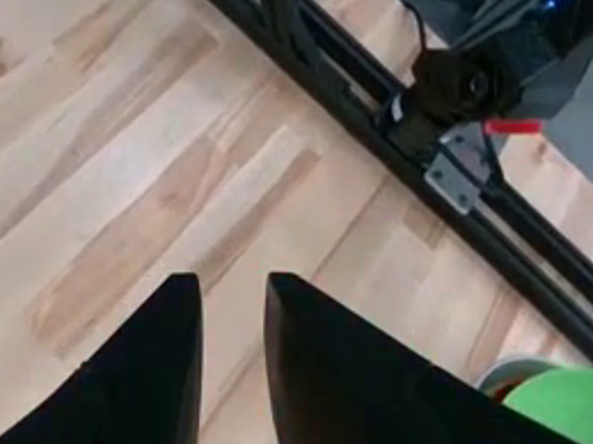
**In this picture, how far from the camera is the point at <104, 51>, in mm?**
approx. 579 mm

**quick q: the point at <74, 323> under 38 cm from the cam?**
no

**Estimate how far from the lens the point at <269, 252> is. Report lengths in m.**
approx. 0.587 m

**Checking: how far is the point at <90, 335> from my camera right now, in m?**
approx. 0.489 m

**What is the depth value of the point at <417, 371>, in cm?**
approx. 7.7 cm

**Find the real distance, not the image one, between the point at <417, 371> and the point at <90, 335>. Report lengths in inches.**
approx. 17.4 in

